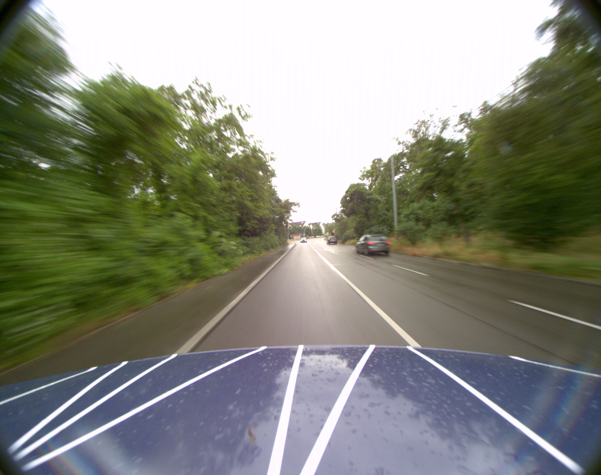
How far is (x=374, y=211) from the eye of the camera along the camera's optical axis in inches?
1138

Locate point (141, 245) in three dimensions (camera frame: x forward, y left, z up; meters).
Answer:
(5.44, 4.13, -0.13)

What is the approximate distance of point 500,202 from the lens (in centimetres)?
790

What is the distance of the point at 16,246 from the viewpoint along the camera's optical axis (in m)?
2.81

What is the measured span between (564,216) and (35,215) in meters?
14.6

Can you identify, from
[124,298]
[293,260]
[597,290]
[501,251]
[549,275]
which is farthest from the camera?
[293,260]

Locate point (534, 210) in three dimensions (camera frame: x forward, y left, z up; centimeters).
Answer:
(733, -807, 100)

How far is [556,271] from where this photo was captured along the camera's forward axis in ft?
20.9

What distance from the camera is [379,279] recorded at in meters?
7.71

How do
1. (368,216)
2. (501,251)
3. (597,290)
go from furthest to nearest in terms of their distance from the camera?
(368,216) → (501,251) → (597,290)

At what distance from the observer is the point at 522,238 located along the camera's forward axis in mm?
7852

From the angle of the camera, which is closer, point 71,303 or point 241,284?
point 71,303

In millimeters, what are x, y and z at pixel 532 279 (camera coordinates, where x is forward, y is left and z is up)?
(6878, -7515, -1282)

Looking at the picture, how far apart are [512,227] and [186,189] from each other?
1345 cm

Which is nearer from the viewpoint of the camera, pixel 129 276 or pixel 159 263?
pixel 129 276

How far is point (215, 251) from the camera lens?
9.82 meters

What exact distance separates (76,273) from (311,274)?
7.20 m

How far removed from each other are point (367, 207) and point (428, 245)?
40.1ft

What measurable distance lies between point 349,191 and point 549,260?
75.5ft

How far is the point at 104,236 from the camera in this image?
439 centimetres

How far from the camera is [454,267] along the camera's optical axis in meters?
10.6

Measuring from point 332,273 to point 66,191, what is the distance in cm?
822

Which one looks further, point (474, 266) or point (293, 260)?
point (293, 260)
